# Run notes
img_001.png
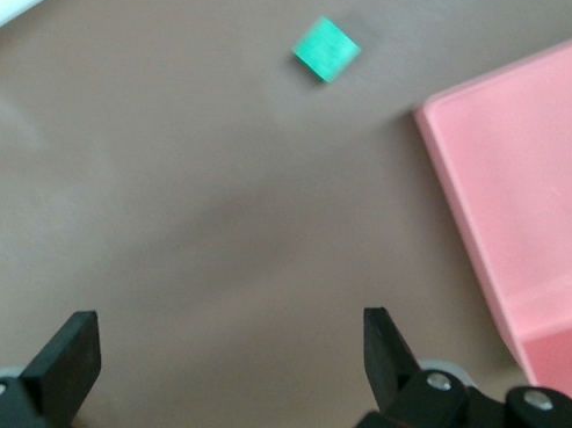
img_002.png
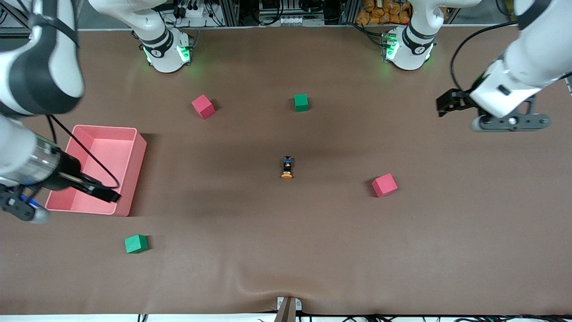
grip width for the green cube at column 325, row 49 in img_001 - 5.4 cm
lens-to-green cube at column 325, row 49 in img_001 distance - 46.3 cm
